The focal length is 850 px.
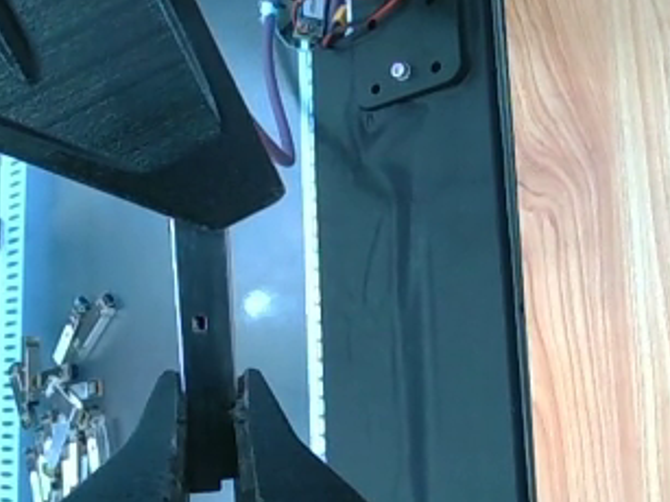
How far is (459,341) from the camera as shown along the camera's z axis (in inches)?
17.55

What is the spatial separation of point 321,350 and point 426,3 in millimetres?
205

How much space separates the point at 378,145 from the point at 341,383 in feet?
0.455

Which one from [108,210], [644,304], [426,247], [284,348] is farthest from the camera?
[108,210]

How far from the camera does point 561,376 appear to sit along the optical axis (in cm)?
41.3

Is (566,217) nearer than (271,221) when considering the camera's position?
Yes

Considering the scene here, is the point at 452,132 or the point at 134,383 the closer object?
the point at 452,132

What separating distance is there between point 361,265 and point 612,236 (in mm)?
142

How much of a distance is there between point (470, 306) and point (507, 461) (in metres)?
0.079

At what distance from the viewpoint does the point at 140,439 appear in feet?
0.346

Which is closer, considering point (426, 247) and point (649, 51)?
point (649, 51)

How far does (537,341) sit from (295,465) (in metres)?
0.340

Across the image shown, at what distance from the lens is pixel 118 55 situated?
10.6cm

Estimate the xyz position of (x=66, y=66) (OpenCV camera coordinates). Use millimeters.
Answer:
(-34, -23, 105)

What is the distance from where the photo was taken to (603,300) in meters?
0.406

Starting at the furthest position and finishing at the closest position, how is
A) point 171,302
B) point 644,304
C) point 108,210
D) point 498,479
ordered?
point 108,210 → point 171,302 → point 498,479 → point 644,304

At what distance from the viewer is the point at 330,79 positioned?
52.9 cm

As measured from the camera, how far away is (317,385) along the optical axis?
502mm

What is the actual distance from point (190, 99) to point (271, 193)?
1.8cm

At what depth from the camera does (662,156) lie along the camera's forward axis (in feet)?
1.306

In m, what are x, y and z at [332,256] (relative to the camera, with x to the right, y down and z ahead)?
(-0.002, 0.004, 0.508)

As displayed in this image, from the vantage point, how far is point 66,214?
2.335 ft

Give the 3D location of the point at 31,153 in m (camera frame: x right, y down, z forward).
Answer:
(-0.039, -0.012, 0.104)
